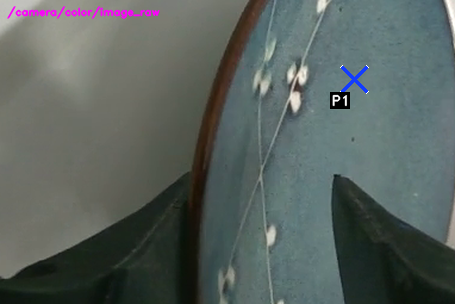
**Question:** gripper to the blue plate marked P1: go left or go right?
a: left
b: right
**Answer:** b

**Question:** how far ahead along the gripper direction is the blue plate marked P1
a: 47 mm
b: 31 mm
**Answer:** a

